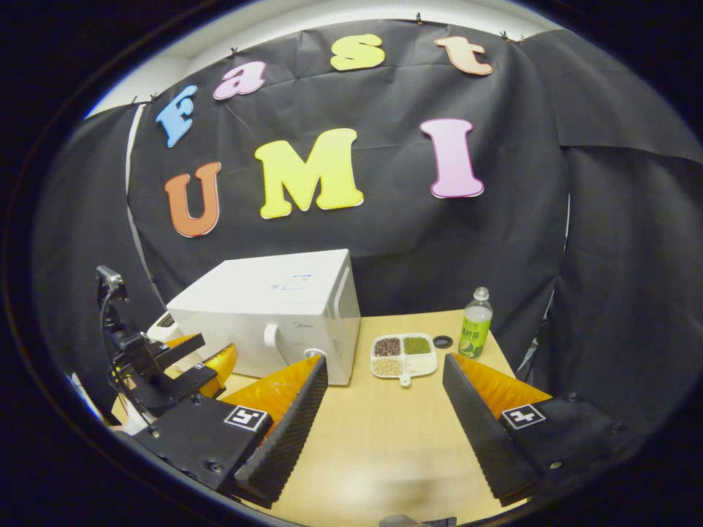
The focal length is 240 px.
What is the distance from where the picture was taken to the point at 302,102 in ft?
2.01

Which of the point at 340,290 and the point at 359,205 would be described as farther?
the point at 359,205

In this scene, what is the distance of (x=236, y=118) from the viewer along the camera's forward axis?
0.60 meters

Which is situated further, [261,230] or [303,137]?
[261,230]

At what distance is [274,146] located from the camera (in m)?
0.67

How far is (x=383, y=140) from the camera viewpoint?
0.63 metres

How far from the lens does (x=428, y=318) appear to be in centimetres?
66.1

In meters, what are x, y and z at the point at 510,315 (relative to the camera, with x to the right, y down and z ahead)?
(0.626, 0.237, 0.756)

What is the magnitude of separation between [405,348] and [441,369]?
0.12 meters

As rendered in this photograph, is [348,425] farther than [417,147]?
No

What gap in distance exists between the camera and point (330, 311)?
0.41 metres

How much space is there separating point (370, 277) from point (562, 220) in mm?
765

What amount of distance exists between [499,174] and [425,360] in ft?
2.19

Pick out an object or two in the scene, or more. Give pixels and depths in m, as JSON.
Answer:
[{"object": "microwave", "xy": [272, 322], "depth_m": 0.386}, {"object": "divided dish", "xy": [404, 355], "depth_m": 0.513}, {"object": "bottle", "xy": [474, 333], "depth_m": 0.407}]

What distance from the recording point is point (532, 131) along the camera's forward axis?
19.46 inches

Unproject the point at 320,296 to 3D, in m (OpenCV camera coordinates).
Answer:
(-0.055, 0.066, 0.404)

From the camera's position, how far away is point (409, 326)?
0.64 metres

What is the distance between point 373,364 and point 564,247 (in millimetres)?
838
